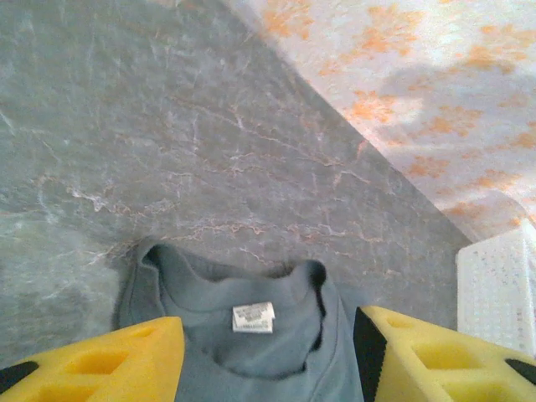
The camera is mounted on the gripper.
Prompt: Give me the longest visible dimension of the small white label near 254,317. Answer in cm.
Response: 2.7 cm, roughly.

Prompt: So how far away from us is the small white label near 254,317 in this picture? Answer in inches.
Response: That's 8.5 in.

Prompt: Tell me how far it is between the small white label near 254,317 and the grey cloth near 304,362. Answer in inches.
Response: Looks like 2.2 in.

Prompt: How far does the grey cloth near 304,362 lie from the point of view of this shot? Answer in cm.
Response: That's 23.5 cm.

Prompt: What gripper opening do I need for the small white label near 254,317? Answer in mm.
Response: Approximately 17 mm.

